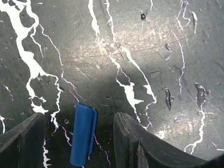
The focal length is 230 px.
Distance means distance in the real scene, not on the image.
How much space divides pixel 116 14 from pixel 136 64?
0.116ft

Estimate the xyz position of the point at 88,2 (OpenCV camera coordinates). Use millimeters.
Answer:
(-16, -55, 158)

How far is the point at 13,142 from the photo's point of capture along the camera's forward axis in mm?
87

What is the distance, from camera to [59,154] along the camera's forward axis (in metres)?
0.162

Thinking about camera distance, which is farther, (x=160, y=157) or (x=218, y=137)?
(x=218, y=137)

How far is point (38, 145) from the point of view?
0.121 meters

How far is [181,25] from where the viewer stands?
0.158 metres

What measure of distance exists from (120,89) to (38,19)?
0.244 ft

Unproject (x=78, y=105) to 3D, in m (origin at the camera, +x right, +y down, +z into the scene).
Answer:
(-0.022, 0.014, 0.152)

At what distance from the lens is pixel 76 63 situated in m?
0.159

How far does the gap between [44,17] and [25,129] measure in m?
0.087

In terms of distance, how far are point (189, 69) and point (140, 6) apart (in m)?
0.053

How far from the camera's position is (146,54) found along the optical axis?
0.522 ft

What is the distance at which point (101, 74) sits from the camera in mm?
160

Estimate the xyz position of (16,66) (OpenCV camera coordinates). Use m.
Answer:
(-0.067, -0.012, 0.160)

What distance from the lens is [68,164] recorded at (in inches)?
6.39

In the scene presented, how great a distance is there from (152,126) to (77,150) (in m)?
0.053

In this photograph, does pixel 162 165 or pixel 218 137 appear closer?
pixel 162 165

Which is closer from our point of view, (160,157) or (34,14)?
(160,157)

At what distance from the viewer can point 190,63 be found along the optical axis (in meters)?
0.159
